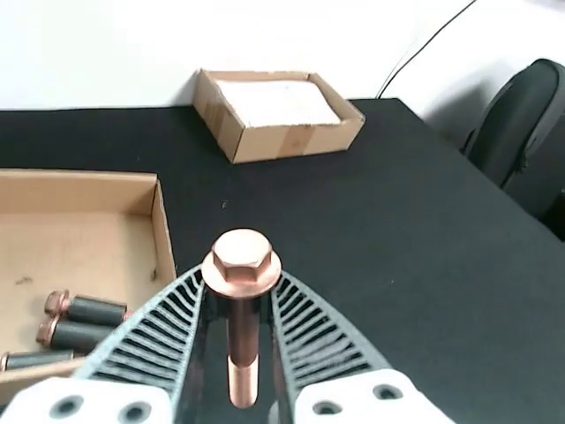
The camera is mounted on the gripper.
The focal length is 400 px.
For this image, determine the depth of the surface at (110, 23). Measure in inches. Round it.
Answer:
Around 15 in.
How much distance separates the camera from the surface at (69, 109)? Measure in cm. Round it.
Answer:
Roughly 43 cm.
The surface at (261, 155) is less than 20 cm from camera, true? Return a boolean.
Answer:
false
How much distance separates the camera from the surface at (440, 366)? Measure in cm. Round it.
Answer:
Looks like 37 cm.
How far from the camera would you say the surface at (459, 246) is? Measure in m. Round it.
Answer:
The camera is 0.52 m from the surface at (459, 246).
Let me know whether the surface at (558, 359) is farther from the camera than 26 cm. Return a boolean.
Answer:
true
